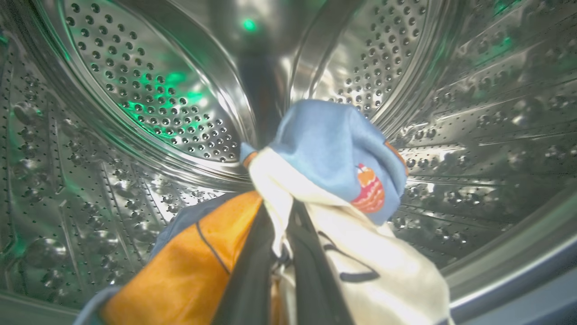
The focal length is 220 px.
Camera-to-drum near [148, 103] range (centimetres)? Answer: 30.9
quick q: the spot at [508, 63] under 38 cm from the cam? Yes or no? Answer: yes
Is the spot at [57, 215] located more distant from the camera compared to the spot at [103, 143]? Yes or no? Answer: no
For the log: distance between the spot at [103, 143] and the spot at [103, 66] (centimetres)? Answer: 10.0
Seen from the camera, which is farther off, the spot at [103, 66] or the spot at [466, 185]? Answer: spot at [103, 66]
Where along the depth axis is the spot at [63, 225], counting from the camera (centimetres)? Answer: 20.2
